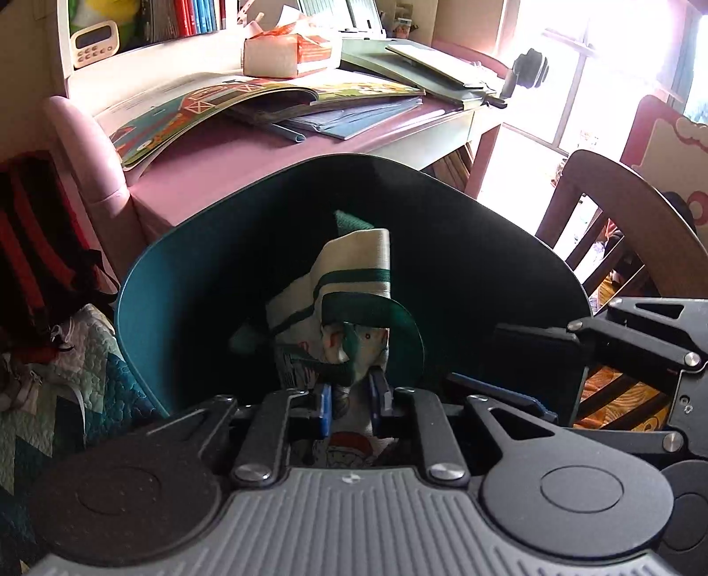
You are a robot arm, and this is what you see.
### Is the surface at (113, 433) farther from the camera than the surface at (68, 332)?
Nope

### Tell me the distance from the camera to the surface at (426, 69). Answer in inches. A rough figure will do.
~19 inches

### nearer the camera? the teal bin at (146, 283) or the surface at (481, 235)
The teal bin at (146, 283)

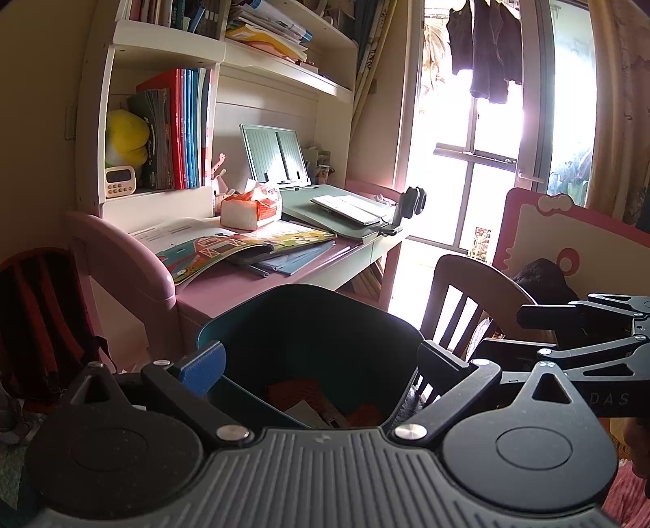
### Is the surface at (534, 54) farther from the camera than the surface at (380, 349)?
Yep

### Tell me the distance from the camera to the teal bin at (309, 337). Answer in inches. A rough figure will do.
~18 inches

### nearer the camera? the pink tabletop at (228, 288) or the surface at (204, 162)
The pink tabletop at (228, 288)

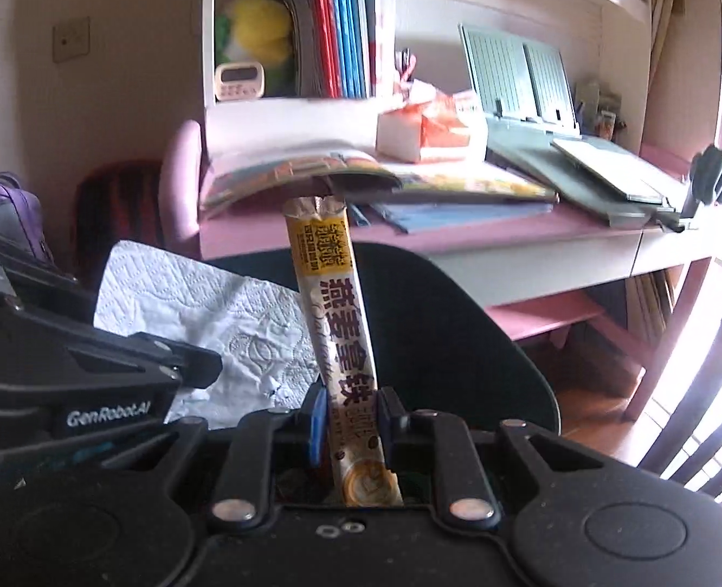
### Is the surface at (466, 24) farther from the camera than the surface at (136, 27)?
Yep

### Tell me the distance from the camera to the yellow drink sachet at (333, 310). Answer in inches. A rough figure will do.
~5 inches

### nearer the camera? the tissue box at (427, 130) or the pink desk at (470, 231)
The pink desk

